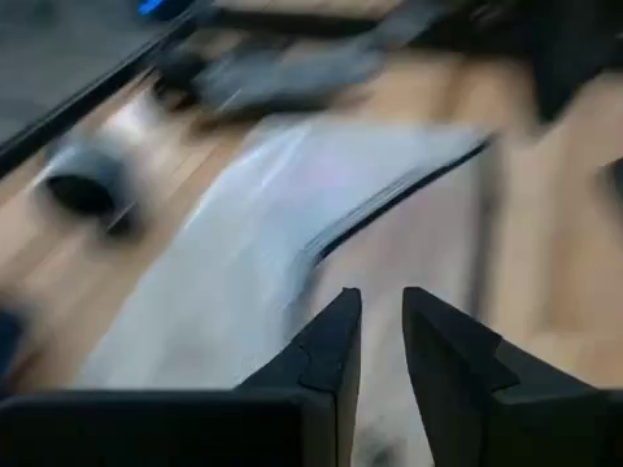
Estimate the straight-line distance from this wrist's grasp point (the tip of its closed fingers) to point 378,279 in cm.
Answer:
18.7

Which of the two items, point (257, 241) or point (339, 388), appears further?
point (257, 241)

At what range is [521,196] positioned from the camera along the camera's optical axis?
324 millimetres

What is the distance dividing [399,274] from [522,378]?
0.775 feet

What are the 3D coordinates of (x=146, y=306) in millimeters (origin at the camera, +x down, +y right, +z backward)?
(52, -116, -308)

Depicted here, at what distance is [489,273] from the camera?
0.282 m

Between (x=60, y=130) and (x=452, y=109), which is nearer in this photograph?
(x=452, y=109)

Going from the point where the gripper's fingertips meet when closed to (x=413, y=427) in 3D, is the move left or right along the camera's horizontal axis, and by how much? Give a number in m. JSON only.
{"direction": "right", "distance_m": 0.036}

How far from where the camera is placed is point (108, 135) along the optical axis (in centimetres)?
46.8

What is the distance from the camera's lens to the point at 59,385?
277 mm

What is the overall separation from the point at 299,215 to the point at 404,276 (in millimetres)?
104

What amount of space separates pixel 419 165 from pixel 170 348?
24.6 cm

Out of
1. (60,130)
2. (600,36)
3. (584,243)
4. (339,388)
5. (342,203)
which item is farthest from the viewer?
(60,130)

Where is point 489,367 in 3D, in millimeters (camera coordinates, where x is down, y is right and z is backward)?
(21, 27, -62)

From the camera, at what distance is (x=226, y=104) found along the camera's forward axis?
46.5 cm

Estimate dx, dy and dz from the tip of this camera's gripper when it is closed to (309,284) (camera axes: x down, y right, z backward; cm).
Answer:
(1.6, -2.0, -19.0)

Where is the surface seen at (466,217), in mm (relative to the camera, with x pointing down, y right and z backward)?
(-13, 121, -318)

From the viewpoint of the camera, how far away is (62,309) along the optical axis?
0.318m

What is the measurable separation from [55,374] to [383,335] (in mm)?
213

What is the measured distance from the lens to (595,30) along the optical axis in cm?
19.5

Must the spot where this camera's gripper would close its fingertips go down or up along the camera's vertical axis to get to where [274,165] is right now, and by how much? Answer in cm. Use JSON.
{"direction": "up", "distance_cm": 8.3}

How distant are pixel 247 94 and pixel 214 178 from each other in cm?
12.4

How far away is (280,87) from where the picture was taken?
47.0cm

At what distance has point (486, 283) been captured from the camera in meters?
0.277

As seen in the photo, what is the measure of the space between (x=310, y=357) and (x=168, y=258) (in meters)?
0.290

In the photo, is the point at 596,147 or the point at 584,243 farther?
the point at 596,147

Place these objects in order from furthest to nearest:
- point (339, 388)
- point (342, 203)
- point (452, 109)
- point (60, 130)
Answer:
1. point (60, 130)
2. point (452, 109)
3. point (342, 203)
4. point (339, 388)
